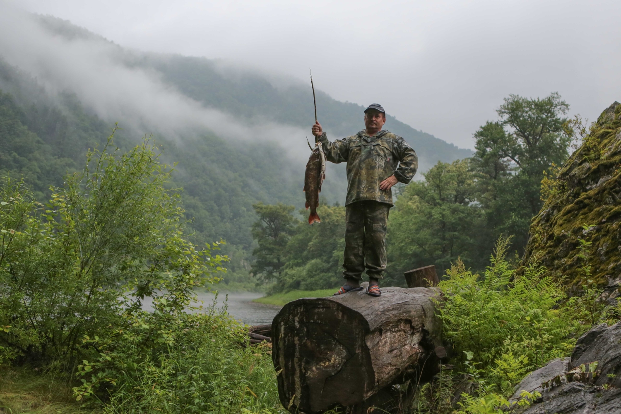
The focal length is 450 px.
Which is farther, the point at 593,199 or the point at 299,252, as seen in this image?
the point at 299,252

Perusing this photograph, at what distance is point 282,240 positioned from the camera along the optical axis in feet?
245

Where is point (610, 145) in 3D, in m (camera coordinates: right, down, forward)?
(5.54, -1.14, 8.33)

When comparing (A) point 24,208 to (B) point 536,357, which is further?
(A) point 24,208

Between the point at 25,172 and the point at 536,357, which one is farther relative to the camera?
the point at 25,172

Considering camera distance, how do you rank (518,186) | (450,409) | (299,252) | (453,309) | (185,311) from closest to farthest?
(450,409), (453,309), (185,311), (518,186), (299,252)

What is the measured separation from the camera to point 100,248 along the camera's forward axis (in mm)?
6973

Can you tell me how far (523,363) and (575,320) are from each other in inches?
68.7

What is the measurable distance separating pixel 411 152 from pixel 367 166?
74 cm

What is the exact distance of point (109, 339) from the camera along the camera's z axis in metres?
6.50

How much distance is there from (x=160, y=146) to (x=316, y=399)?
553cm

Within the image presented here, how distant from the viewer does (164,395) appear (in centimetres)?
562

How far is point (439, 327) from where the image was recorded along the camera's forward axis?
5879 millimetres

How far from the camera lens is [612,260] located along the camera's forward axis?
6414mm

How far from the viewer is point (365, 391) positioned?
186 inches

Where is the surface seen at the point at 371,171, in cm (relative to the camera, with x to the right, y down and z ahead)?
(80, -46, 589)

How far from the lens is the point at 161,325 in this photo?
692 cm

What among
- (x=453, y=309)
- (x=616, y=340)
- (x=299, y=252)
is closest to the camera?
(x=616, y=340)

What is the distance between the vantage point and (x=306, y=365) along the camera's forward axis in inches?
197

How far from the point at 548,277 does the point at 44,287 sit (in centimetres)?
742

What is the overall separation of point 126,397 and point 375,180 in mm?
4437

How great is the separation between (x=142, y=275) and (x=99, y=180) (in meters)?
1.68

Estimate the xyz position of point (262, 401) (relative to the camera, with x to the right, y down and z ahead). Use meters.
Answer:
(-0.68, 2.75, 6.38)
